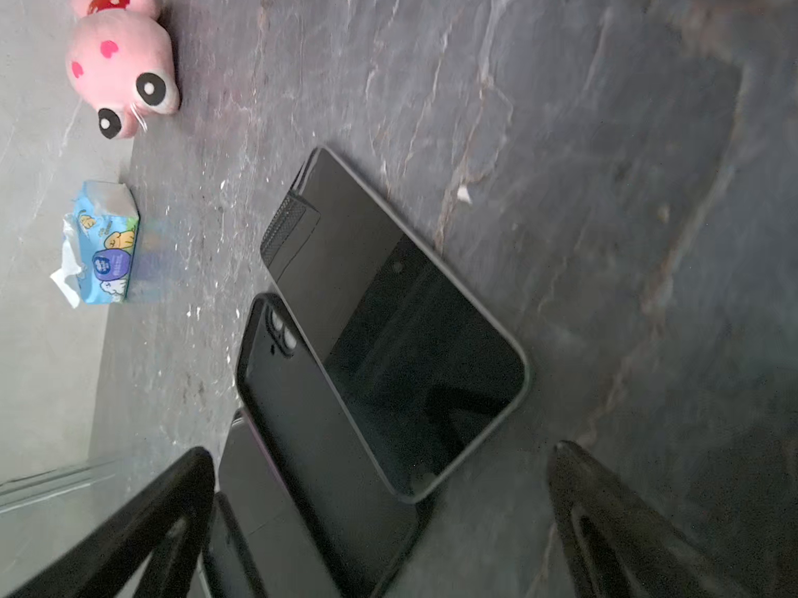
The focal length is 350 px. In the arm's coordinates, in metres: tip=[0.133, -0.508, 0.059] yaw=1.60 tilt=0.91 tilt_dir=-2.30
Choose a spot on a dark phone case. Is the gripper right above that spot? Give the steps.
Dark phone case: at (362, 525)
Going straight down, the gripper lands at: (465, 428)
Offset right in the image ≈ -0.056 m
Offset up in the image ≈ -0.052 m
Image right, in the arm's axes = (cos(yaw), sin(yaw)) = (cos(1.60), sin(1.60)) = (-0.029, 1.000)
Image up, in the arm's axes = (-sin(yaw), cos(yaw)) = (-1.000, -0.029)
Move = offset right × image right + offset up × image up = -0.056 × (-0.029, 1.000) + (-0.052) × (-1.000, -0.029) = (0.054, -0.054) m
Target = tip + move = (0.133, -0.508) + (0.054, -0.054) = (0.187, -0.562) m
Distance to move = √(0.054² + (-0.054)²) = 0.076 m
Lined up (within 0.02 m)? 0.076 ≥ 0.02, so no
